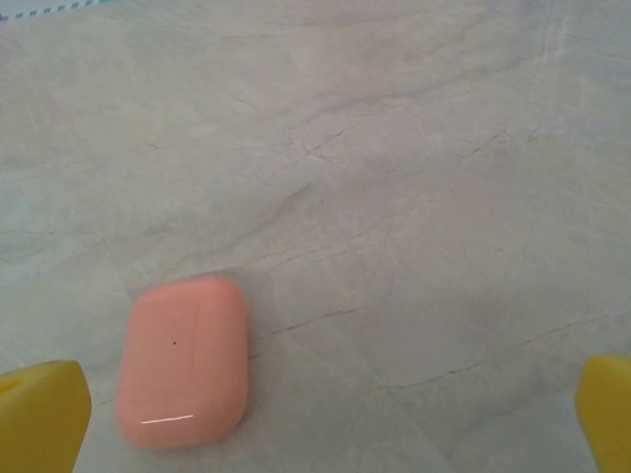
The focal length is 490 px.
how wide would u say the salmon-orange charging case at column 183, row 377 is
[centimetres] Round it. -> 4 cm
depth of the salmon-orange charging case at column 183, row 377
[centimetres] Round it. -> 16 cm
